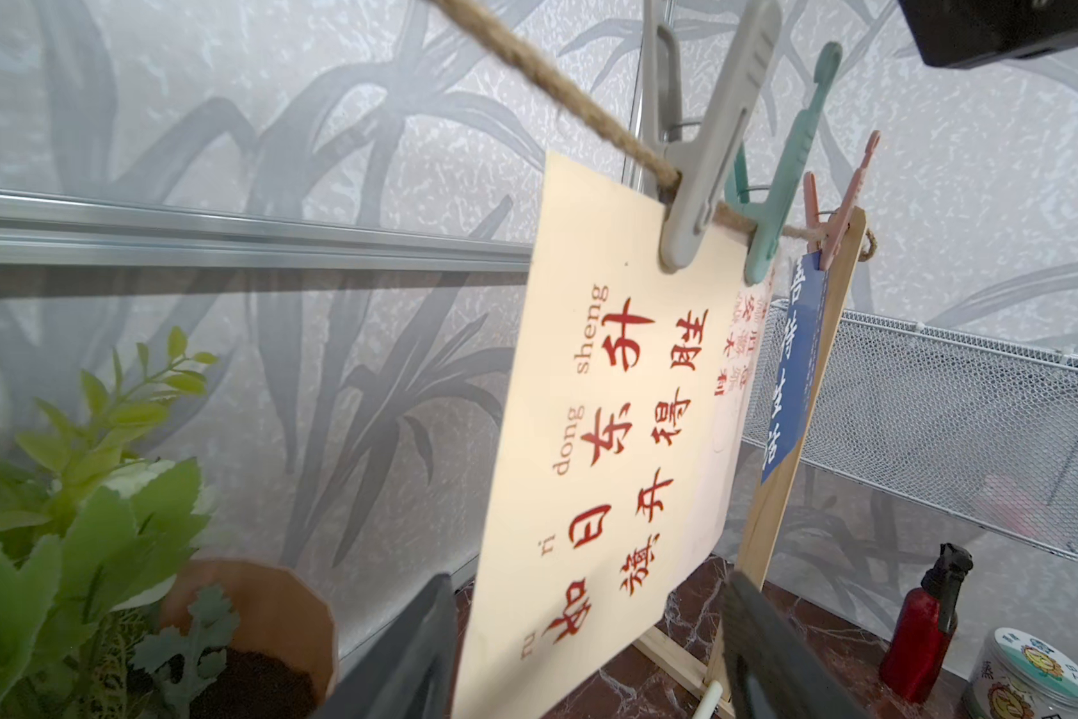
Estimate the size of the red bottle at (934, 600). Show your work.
Actual span ≈ 18.0 cm
Endpoints: (900, 695), (955, 546)
Span in the image = sqrt((955 - 900)^2 + (695 - 546)^2) = 159 px
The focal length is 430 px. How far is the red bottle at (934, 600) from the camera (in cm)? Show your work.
Depth = focal length * actual span / span in the image = 430 * 18.0 / 159 = 48.7 cm
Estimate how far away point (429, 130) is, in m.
0.403
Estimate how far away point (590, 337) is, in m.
0.104
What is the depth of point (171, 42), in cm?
24.8
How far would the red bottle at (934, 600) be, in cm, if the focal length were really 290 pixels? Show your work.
Depth = focal length * actual span / span in the image = 290 * 18.0 / 159 = 32.8 cm
